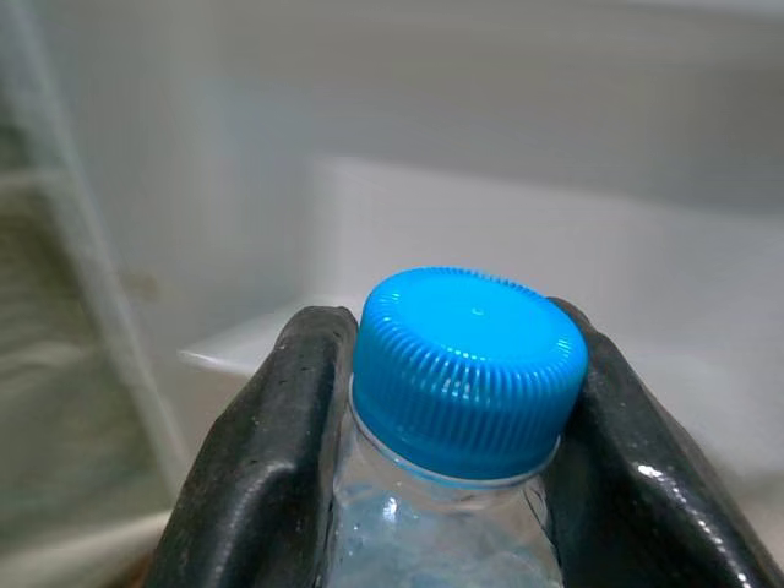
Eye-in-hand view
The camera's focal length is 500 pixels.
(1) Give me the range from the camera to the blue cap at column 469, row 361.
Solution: 6 cm
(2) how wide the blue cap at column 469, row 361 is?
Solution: 3 cm
